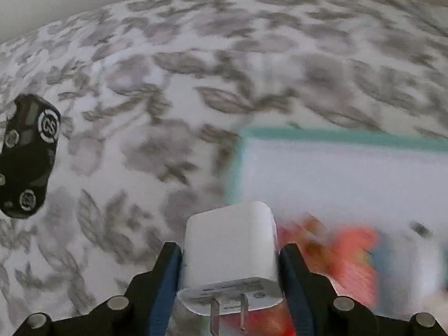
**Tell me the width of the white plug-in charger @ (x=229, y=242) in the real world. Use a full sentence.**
The span of the white plug-in charger @ (x=229, y=242) from edge to edge is 38 mm.

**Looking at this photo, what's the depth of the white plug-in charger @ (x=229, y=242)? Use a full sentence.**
The distance between the camera and the white plug-in charger @ (x=229, y=242) comes out to 111 mm.

